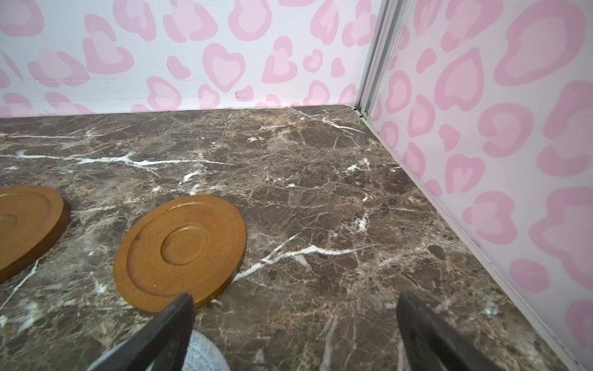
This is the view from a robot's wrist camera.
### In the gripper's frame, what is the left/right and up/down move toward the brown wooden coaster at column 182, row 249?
left by 0.101 metres, then down by 0.047 metres

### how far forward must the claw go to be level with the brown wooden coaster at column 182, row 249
roughly 0.086 metres

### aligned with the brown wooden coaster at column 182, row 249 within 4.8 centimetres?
no

